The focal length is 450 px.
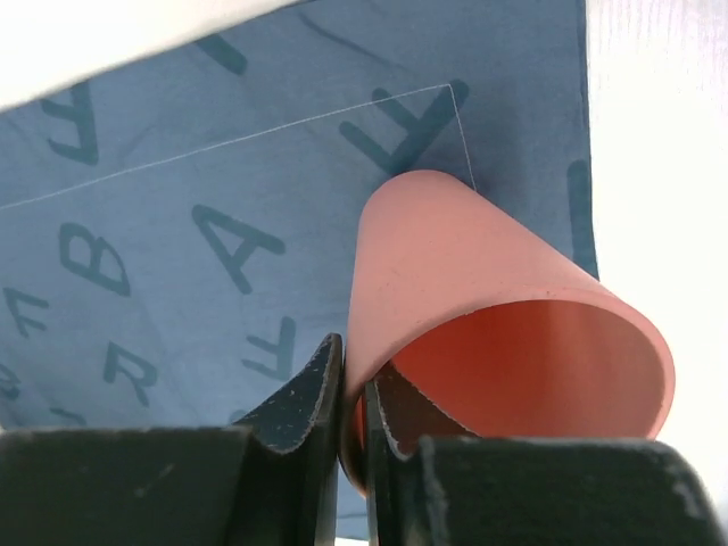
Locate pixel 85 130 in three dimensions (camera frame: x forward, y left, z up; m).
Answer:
(0.249, 0.157, 0.083)

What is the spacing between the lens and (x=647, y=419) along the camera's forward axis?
117 mm

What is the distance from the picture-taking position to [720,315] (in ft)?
0.710

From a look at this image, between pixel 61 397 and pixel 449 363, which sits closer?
pixel 449 363

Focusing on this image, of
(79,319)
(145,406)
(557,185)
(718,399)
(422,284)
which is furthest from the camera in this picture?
(145,406)

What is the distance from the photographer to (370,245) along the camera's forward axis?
0.549ft

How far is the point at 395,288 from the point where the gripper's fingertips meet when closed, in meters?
0.037

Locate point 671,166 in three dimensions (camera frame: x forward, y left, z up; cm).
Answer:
(18.8, -13.1, 4.7)

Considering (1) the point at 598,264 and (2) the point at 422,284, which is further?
(1) the point at 598,264

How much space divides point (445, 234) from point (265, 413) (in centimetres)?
7.5

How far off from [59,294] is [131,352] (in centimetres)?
6.6

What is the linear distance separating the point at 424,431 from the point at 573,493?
0.044 m

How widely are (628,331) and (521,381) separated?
0.055 meters

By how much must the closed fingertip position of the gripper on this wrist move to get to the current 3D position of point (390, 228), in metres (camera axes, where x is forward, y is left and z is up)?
(0.012, -0.013, 0.038)

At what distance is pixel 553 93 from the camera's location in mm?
185

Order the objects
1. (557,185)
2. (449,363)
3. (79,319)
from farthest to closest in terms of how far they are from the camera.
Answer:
(79,319)
(557,185)
(449,363)

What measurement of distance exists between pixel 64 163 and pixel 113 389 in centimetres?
20.0

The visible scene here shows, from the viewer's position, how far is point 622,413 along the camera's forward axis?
0.125 meters

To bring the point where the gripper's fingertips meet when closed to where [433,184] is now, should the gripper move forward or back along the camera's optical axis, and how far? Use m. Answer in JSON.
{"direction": "forward", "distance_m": 0.042}

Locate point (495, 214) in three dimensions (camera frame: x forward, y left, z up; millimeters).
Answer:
(150, -44, 21)

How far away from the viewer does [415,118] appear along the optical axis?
0.204 m

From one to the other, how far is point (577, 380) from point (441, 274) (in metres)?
0.070

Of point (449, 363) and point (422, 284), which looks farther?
point (449, 363)

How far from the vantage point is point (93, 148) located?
25.4cm

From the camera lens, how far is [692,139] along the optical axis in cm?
18.1

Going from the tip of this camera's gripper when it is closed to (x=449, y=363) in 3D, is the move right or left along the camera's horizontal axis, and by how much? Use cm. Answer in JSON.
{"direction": "right", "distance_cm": 3.8}

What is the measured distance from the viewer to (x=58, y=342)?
1.177ft
